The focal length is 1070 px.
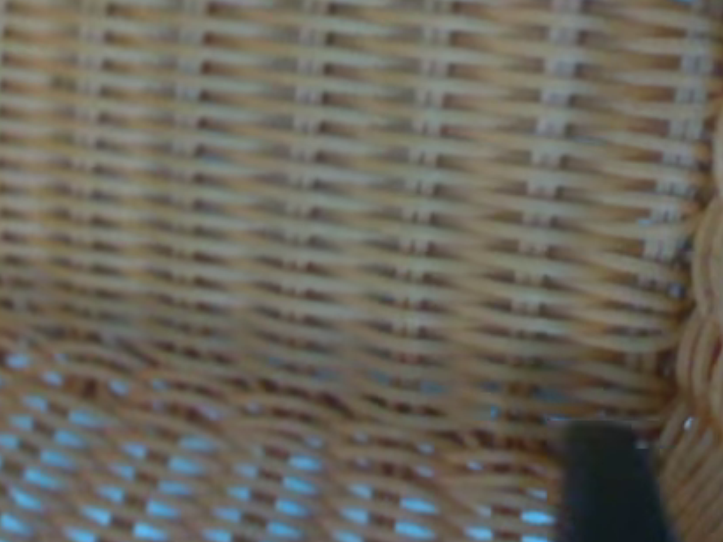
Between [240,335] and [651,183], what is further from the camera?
[240,335]

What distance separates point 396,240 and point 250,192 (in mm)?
32

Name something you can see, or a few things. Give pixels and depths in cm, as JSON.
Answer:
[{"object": "woven wall", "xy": [310, 118], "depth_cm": 21.1}]

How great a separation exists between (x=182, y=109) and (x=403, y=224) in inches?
2.05

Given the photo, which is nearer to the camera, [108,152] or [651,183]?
[651,183]

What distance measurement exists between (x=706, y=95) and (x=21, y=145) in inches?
5.45

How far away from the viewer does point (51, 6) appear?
0.222 m

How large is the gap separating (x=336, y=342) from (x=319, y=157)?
0.037 meters

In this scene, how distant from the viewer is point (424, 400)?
211 millimetres

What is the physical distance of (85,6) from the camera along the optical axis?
0.220m

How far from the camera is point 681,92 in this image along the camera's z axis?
0.187 m

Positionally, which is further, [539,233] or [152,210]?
[152,210]

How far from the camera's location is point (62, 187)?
228mm

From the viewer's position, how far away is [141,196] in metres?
0.225

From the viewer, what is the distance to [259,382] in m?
0.223

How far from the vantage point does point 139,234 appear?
227 mm

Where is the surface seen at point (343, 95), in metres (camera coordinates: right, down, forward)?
(-0.003, -0.034, 0.209)

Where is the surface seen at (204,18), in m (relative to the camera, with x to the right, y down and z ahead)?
(-0.031, -0.051, 0.214)
